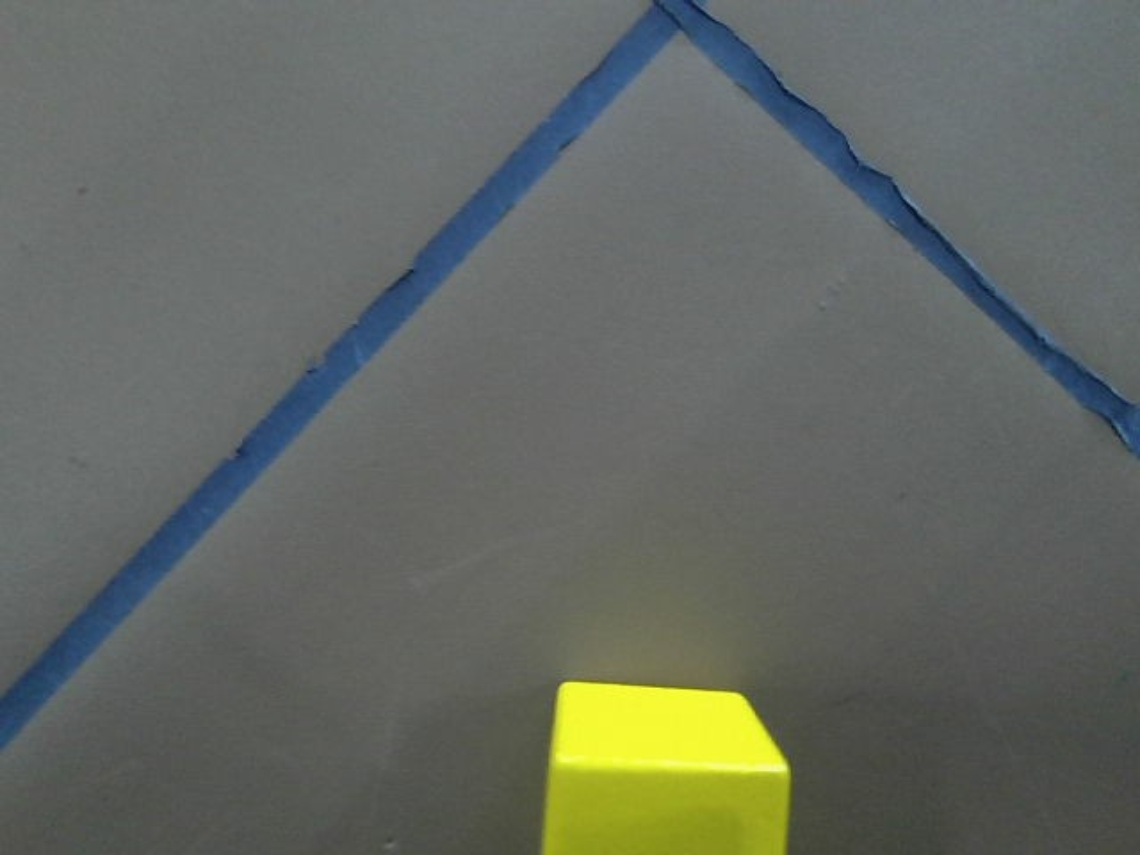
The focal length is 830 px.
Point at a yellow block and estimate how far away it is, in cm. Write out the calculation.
Location: (659, 770)
Edges: (549, 768), (788, 768)
Size in pixels = 788 - 549 = 239 px
Real size ~ 4.9 cm
Distance from the camera = focal length * real size / size in pixels = 830 * 4.9 / 239 = 17.0 cm
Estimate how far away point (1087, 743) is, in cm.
21.7
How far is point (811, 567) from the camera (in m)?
0.22
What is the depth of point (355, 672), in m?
0.22
